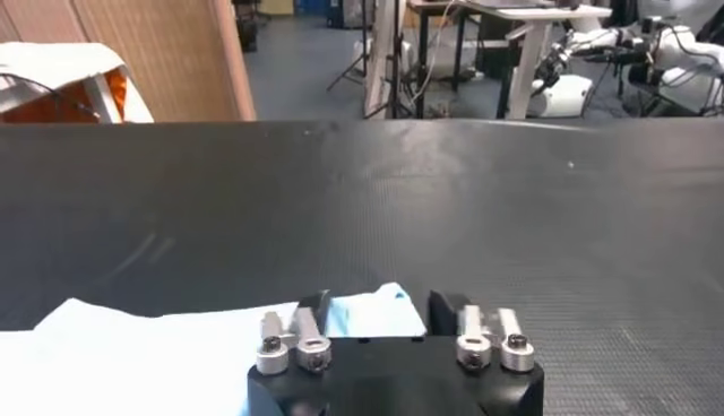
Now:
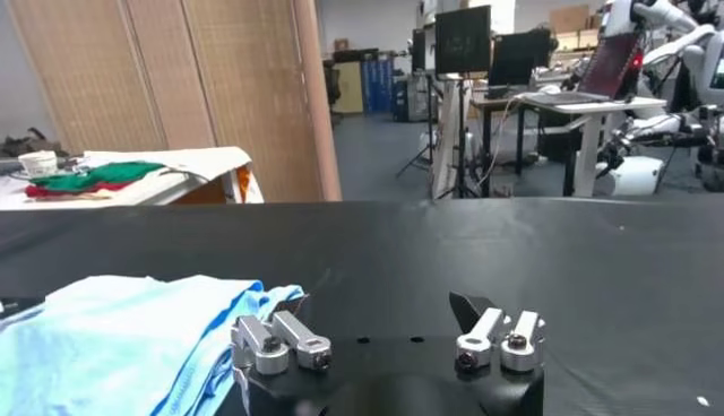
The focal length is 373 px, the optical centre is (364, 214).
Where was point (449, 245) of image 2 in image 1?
[342, 191]
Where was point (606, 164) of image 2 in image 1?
[542, 82]
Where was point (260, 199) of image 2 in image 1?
[147, 117]
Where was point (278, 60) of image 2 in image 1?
out of view
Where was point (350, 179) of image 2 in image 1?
[275, 92]
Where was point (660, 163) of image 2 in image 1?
[589, 83]
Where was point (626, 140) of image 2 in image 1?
[564, 56]
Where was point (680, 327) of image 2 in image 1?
[652, 328]
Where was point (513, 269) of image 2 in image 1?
[425, 230]
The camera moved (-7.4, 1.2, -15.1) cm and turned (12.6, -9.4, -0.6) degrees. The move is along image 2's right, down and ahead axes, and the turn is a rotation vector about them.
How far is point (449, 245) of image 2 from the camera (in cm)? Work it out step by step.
Match in image 1: (342, 191)
Lens distortion: small
With the camera's turn undone = (342, 191) rotated by (-12.6, 9.4, 0.6) degrees = (404, 274)
Parallax in x = 404 - 449 = -45 px
Pixels from centre = 404 - 364 = 40 px
Depth = (focal length × move right - pixels from centre × move ahead) / parallax = (373 × (-7.4) - 40 × (-15.1)) / (-45) = (-2760.2 - (-604)) / (-45) = -2156.2 / (-45) = 47.9 cm
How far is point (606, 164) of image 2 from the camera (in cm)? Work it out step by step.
Match in image 1: (542, 82)
Lens distortion: small
With the camera's turn undone = (542, 82) rotated by (-12.6, 9.4, 0.6) degrees = (613, 163)
Parallax in x = 613 - 606 = 7 px, too small to triangulate
Estimated depth ≈ 171.8 cm
